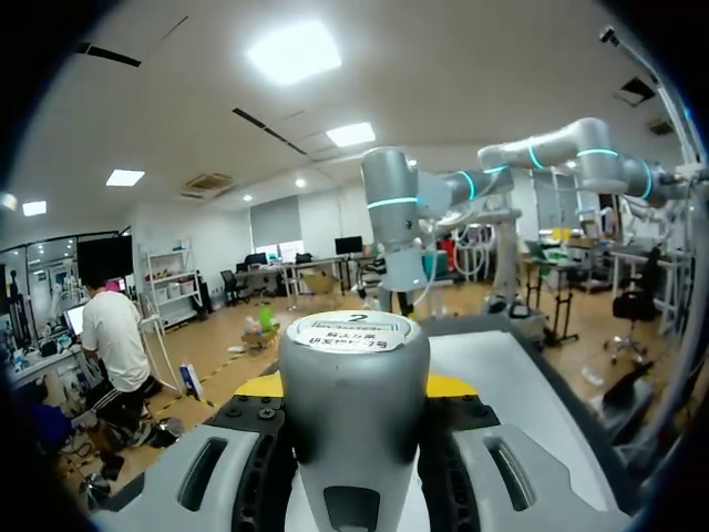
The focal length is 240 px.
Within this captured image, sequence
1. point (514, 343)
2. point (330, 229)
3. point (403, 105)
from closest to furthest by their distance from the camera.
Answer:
point (514, 343) < point (403, 105) < point (330, 229)

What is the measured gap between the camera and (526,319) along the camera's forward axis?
1.571m

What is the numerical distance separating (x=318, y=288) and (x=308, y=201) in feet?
8.503

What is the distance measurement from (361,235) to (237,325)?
10.666 feet

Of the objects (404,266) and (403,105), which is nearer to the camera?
(404,266)

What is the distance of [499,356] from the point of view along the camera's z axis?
45.1cm

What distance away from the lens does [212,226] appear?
15.161ft

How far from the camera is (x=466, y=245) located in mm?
4324

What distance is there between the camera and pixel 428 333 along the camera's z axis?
660 mm

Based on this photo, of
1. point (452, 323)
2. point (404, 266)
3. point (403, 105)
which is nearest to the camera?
point (404, 266)

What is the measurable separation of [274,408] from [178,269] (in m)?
5.227

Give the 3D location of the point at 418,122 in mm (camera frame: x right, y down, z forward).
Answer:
(795, -2099, 2679)

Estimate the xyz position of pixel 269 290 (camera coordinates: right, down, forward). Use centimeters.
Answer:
(-218.7, 39.7, 535.9)

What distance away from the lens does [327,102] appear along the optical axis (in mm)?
2036

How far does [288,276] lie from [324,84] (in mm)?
4257

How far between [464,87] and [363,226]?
148.18 inches

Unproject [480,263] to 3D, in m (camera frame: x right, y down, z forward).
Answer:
(2.197, -0.206, 3.916)

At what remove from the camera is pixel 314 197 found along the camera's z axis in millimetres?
5269

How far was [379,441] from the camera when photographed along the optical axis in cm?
6.1

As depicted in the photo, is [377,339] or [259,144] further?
[259,144]

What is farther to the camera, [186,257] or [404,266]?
[186,257]

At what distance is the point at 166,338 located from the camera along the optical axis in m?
2.791

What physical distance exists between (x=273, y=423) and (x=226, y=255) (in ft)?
19.649
